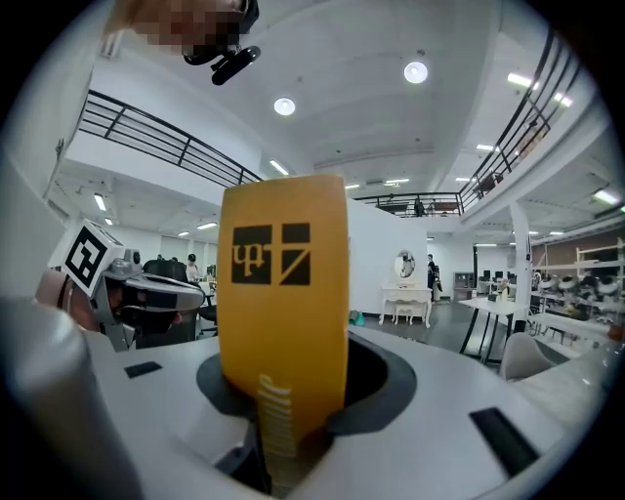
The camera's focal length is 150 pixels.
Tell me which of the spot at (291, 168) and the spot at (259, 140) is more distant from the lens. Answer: The spot at (291, 168)
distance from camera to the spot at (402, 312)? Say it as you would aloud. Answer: Two hundred sixty-one centimetres
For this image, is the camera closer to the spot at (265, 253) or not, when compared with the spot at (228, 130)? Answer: Yep
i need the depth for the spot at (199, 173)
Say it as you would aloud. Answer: Two hundred forty-three centimetres
